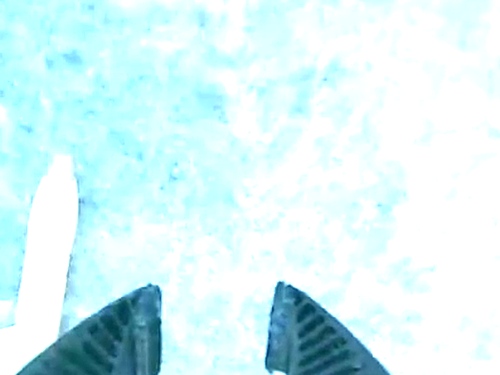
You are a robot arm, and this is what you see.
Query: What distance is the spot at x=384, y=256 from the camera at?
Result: 13.9 centimetres
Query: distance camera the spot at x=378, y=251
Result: 13.8 centimetres
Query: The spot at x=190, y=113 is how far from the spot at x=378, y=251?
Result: 5.5 centimetres
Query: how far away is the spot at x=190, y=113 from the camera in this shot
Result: 13.0 centimetres
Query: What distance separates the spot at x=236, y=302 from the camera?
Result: 14.4 centimetres
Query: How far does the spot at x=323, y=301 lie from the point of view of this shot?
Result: 14.3 centimetres
